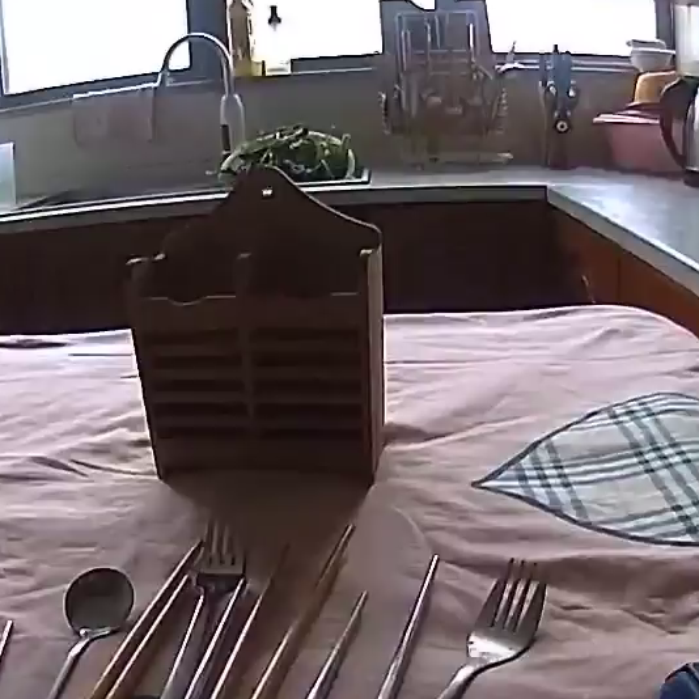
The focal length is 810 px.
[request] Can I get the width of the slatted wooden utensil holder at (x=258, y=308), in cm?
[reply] I'd say 14.9 cm.
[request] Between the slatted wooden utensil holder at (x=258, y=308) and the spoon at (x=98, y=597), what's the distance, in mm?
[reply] 182 mm
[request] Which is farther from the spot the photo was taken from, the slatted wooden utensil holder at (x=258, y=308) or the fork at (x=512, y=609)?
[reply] The slatted wooden utensil holder lies farther out.
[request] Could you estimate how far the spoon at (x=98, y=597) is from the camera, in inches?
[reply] It's about 15.6 in away.
